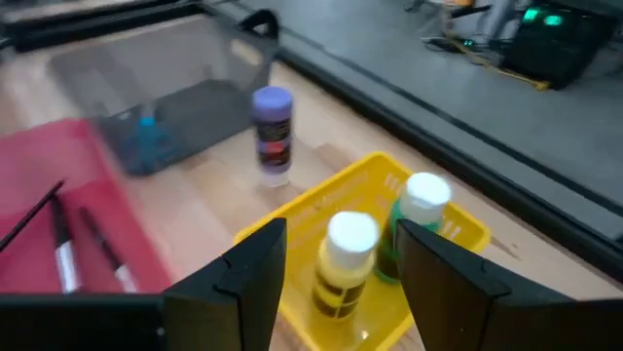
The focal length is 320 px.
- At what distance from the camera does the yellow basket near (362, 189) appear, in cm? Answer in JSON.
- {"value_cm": 29.2}
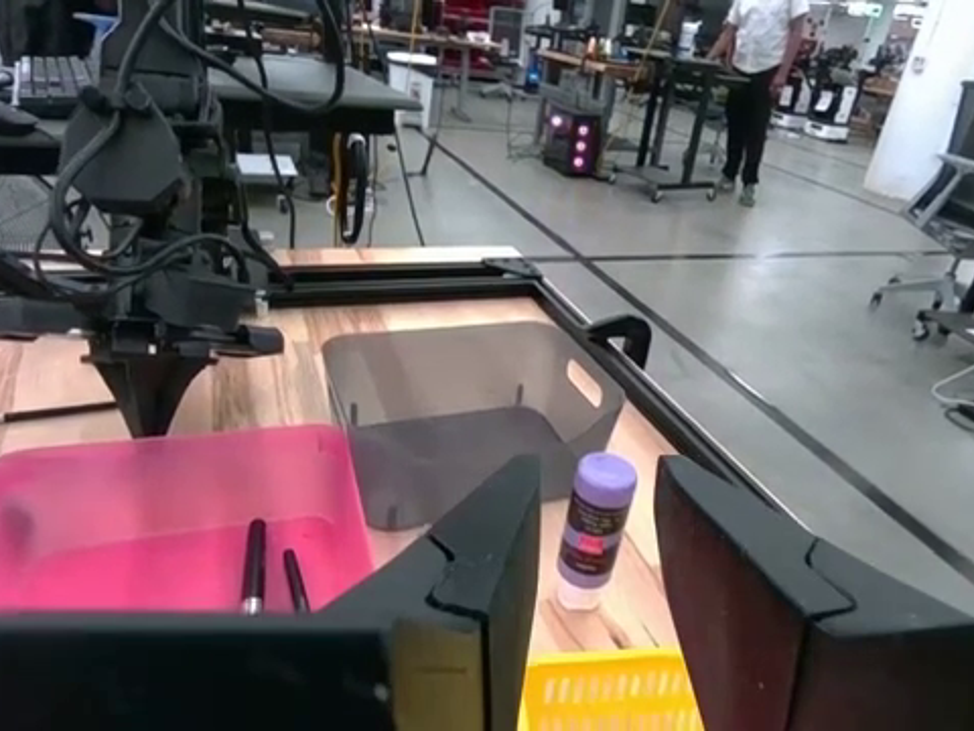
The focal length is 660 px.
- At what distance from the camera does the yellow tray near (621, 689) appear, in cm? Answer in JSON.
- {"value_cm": 31.1}
